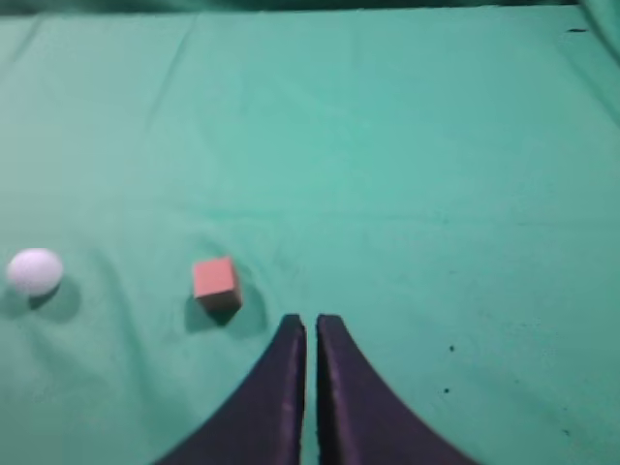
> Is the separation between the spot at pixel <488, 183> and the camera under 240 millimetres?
No
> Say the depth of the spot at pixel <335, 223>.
43.4 centimetres
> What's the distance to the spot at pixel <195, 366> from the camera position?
36.4 centimetres
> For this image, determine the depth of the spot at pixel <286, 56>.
59.2 centimetres
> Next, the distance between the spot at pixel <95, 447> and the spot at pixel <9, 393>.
8.5 centimetres
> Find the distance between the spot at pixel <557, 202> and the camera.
43.0 centimetres
